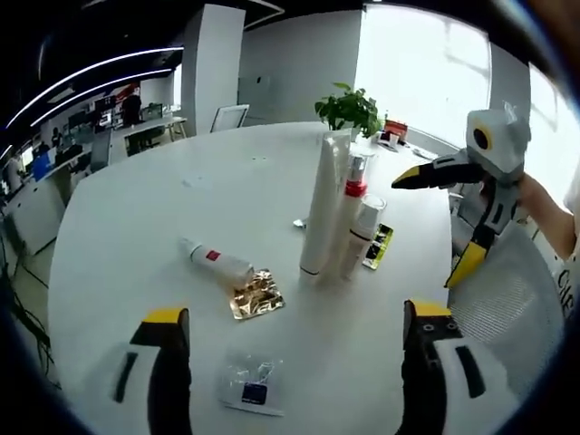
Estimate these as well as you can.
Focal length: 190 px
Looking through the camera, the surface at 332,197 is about 15.4cm away.
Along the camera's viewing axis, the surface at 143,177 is 46.1cm out.
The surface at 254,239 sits 29.8cm from the camera.
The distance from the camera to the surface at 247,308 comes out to 19.9cm.
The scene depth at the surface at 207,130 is 241.9cm.
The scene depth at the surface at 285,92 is 257.1cm.
